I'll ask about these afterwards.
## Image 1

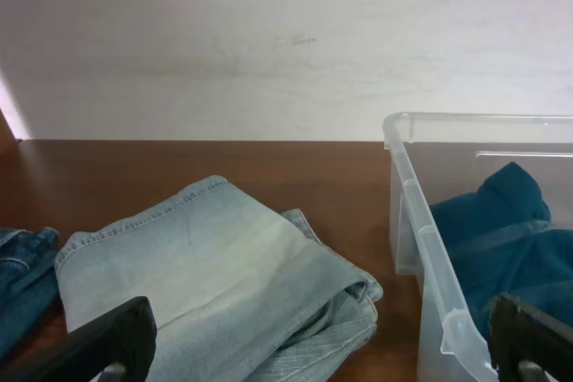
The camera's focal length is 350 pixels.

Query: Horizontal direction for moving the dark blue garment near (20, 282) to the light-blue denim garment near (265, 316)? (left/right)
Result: right
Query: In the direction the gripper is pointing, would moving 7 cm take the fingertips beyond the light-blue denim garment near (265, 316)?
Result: No.
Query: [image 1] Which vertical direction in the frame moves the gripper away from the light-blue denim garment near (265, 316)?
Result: up
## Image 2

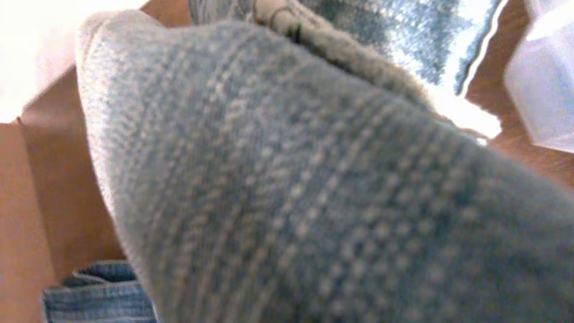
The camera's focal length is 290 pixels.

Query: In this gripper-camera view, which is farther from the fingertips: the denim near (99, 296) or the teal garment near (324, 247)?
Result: denim
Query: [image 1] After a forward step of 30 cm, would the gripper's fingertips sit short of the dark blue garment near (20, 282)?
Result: No.
